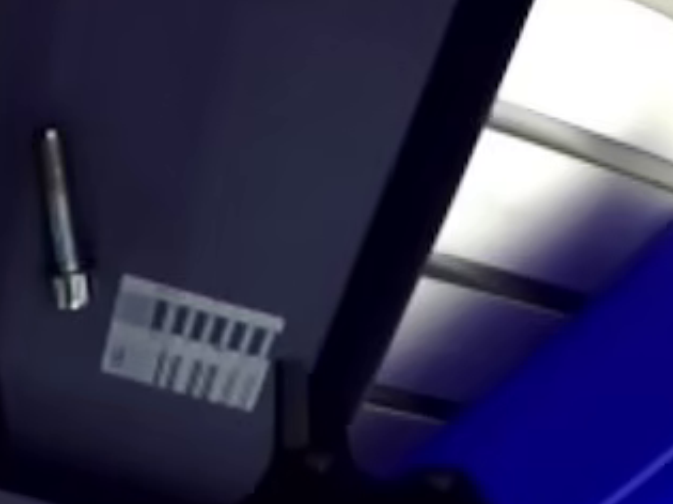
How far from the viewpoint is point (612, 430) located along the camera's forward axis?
210mm

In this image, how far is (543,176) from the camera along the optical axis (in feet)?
0.781

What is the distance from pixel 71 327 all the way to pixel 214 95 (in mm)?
85

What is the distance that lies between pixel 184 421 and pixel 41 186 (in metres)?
0.091

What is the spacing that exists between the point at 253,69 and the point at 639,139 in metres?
0.116

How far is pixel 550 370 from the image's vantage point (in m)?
0.249

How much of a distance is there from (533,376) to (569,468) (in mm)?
44

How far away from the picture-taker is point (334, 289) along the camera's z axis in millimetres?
241

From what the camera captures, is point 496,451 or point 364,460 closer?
point 496,451

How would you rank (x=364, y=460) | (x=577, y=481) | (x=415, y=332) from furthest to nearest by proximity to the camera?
(x=364, y=460)
(x=415, y=332)
(x=577, y=481)

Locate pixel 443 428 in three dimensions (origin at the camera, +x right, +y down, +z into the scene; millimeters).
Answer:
(37, 60, 273)

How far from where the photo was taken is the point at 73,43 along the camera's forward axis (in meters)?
0.205

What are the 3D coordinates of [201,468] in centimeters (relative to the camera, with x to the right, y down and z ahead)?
(-4.5, 7.3, 26.6)

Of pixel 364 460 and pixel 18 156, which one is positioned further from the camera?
pixel 364 460

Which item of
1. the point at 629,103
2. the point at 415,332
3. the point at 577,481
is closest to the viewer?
the point at 577,481

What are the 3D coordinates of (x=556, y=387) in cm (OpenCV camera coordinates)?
(6.7, 4.1, 24.1)

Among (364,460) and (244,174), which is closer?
(244,174)

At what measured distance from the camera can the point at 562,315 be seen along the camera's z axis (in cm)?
25.9

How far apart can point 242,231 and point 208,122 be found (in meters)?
0.033

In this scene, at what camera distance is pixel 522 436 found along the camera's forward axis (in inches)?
9.36

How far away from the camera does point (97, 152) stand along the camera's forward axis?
0.218 m

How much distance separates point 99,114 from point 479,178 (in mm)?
109

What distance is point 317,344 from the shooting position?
0.248 metres
